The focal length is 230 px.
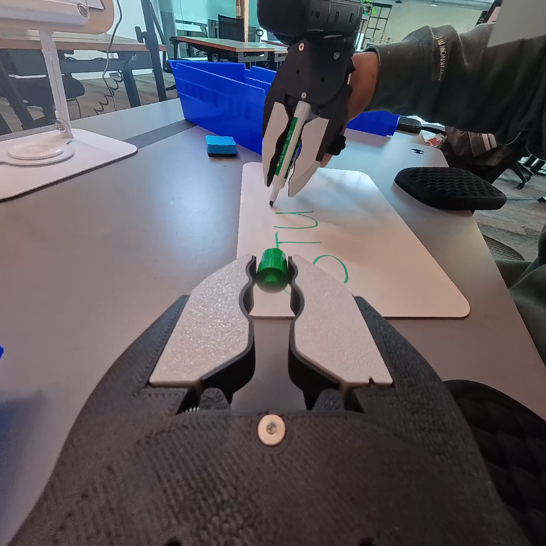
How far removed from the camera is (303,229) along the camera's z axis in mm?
287

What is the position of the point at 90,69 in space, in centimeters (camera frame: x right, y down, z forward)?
(-115.4, -128.5, 144.9)

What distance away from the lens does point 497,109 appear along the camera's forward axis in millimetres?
289

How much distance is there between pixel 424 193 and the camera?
37.0 centimetres

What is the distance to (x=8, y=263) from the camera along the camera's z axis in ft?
0.67

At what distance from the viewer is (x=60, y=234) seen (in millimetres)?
235

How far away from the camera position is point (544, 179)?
9.132ft

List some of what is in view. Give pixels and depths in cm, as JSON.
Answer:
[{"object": "black chair armrest", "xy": [449, 187], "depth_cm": 38.3}, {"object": "blue eraser", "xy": [221, 145], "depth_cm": 40.3}, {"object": "green marker cap", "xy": [272, 270], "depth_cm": 12.2}, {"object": "grey worktop", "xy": [118, 236], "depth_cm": 24.2}, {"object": "dark green sleeve", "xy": [457, 80], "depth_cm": 27.4}, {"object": "white stand", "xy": [59, 102], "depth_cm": 35.0}]

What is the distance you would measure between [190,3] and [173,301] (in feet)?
23.25

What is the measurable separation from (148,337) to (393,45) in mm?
382

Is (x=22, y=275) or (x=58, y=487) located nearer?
(x=58, y=487)

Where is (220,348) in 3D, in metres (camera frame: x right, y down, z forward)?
(-0.017, 0.024, 0.072)

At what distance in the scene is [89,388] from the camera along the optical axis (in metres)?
0.14

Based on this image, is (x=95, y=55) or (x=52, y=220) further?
(x=95, y=55)

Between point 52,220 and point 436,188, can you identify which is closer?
point 52,220

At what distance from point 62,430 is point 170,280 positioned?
0.12 m

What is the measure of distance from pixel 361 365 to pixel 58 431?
0.17 metres

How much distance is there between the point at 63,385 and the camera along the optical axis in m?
0.14
